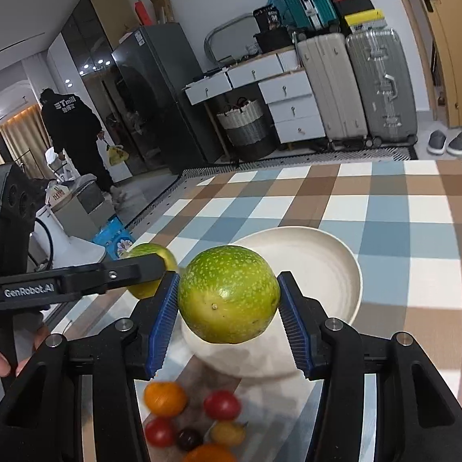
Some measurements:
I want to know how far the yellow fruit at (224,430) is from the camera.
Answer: 14.0 centimetres
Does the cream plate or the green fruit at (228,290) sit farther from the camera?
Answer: the cream plate
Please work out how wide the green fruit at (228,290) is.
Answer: 4.4 centimetres
